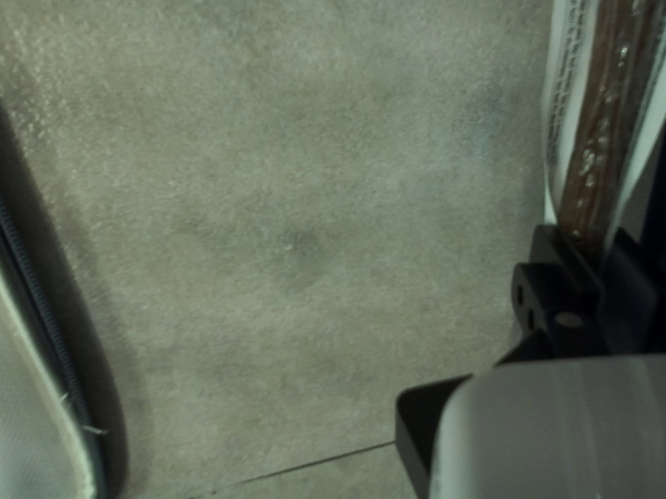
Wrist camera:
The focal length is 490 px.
**Question:** Camera distance of the thin white packet at <606, 103>? Round it.
**Answer:** 13 centimetres

**Question:** Need depth of the spot at pixel <648, 197> from the camera. Round it.
**Answer:** 22 centimetres

**Question:** Give an estimate of the distance between the spot at pixel <486, 21> and the thin white packet at <606, 103>. Round it.
**Answer:** 6 centimetres

**Question:** What's the depth to the spot at pixel <135, 308>? Round it.
**Answer:** 18 centimetres

